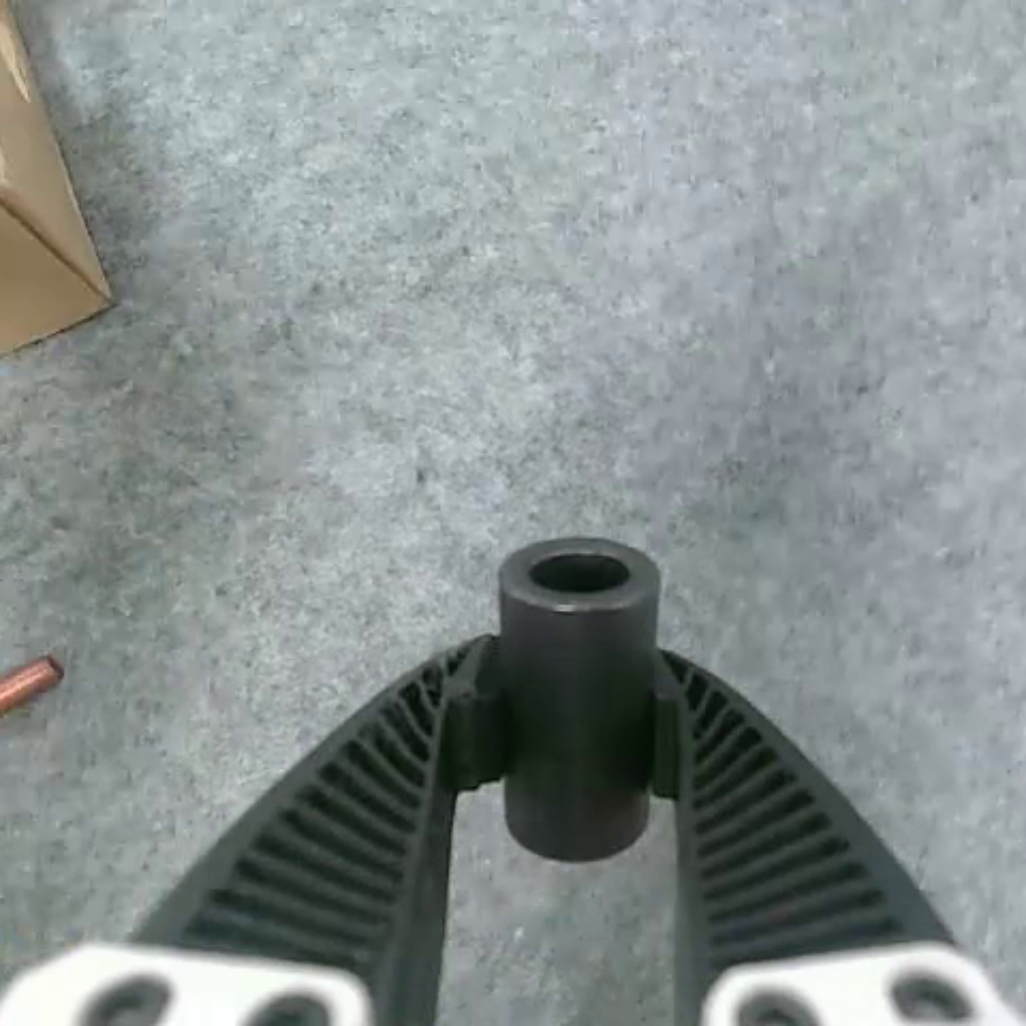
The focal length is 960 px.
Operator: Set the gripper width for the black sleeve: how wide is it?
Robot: 1.8 cm
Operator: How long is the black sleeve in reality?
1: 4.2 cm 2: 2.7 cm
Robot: 1
